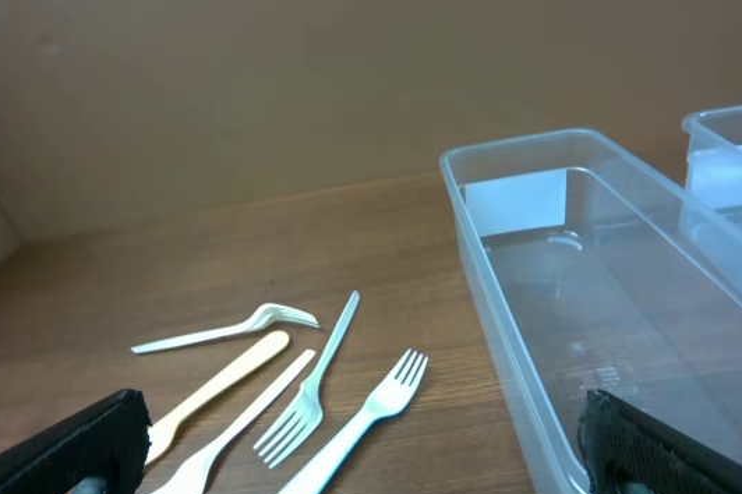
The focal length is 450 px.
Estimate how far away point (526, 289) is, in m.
0.372
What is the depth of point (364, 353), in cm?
34.5
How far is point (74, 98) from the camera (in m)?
0.551
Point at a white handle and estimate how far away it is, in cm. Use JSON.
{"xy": [268, 348], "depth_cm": 36.6}
